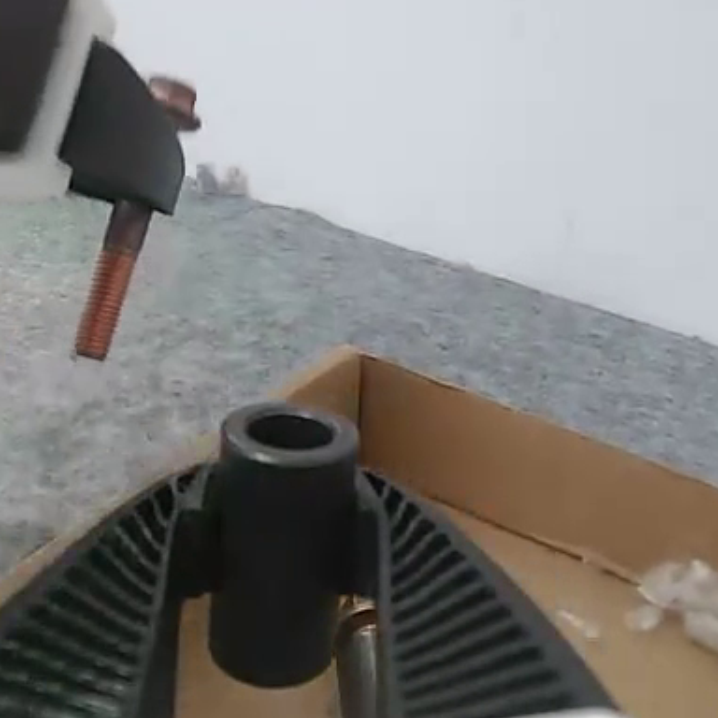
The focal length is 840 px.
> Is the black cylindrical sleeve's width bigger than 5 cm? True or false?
False
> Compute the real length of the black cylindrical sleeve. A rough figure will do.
4 cm
